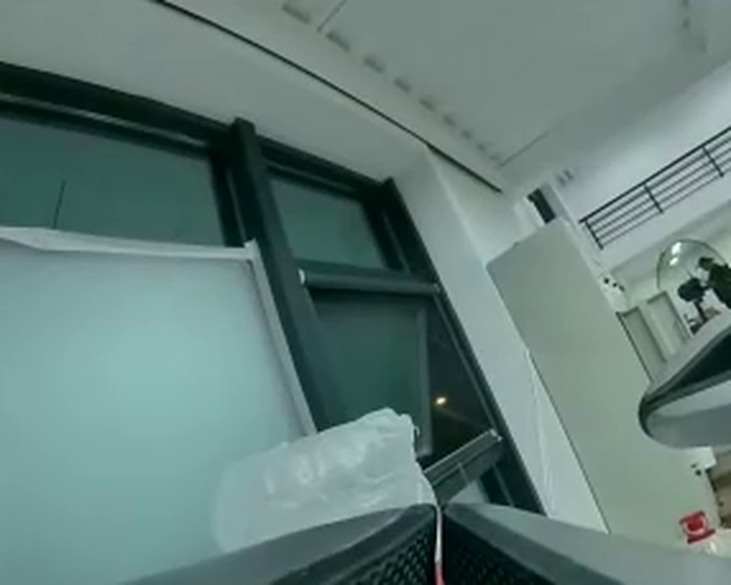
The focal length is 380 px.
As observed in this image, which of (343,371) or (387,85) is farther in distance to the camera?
(387,85)

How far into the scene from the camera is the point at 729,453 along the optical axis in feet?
5.44

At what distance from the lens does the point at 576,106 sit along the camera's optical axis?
2.38 m

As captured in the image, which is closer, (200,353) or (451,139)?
(200,353)

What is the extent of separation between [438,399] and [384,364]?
39.6 centimetres

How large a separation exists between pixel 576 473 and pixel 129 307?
67.76 inches

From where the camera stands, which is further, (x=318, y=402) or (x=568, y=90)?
(x=568, y=90)

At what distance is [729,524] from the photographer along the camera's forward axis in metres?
1.31

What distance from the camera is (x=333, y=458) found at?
412 mm

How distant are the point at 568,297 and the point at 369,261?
3.160 feet

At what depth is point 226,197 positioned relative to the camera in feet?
4.68

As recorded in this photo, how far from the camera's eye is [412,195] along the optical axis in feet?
6.72

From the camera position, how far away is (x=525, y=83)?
6.841 ft

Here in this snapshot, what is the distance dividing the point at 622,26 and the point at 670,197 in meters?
5.87

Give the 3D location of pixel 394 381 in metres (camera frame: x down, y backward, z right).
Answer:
(0.380, -1.603, 0.120)

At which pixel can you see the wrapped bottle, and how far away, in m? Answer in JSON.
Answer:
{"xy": [330, 468], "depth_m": 0.405}

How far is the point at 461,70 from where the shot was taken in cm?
189.5

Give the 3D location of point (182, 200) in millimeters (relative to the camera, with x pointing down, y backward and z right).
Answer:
(-323, -1311, -640)
